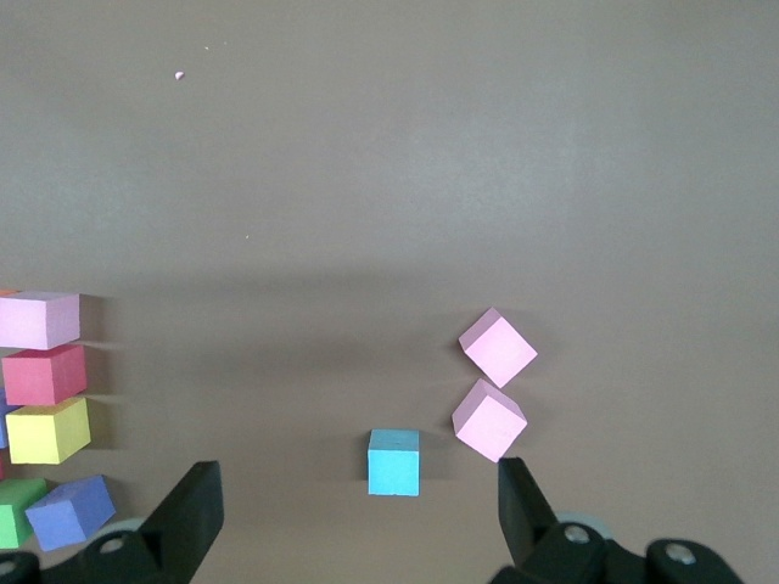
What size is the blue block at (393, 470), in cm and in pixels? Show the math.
Actual size ≈ 7.7 cm
Edge pixels: (393, 430), (393, 494)
Apparent size = 494 − 430 = 64 px
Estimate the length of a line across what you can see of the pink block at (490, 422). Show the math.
Actual size ≈ 7.3 cm
Edge pixels: (463, 402), (512, 439)
Apparent size = √((512 − 463)² + (439 − 402)²) = 61 px
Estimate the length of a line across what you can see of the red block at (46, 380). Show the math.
Actual size ≈ 6.6 cm
Edge pixels: (42, 350), (49, 404)
Apparent size = √((49 − 42)² + (404 − 350)²) = 54 px
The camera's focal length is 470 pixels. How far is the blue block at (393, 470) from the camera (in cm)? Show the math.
Distance from the camera = focal length × actual size / apparent size = 470 × 7.7 / 64 = 56.5 cm
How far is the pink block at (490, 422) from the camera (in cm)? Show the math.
Distance from the camera = focal length × actual size / apparent size = 470 × 7.3 / 61 = 56.2 cm
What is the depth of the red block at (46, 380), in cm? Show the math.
Distance from the camera = focal length × actual size / apparent size = 470 × 6.6 / 54 = 57.4 cm
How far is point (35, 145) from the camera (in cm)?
57.2
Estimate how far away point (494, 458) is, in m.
0.555
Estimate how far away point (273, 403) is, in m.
0.613
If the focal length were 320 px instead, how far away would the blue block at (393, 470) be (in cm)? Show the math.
Distance from the camera = focal length × actual size / apparent size = 320 × 7.7 / 64 = 38.5 cm
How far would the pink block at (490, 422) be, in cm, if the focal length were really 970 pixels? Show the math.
Distance from the camera = focal length × actual size / apparent size = 970 × 7.3 / 61 = 116.1 cm
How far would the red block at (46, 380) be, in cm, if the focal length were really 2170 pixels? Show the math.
Distance from the camera = focal length × actual size / apparent size = 2170 × 6.6 / 54 = 265.2 cm
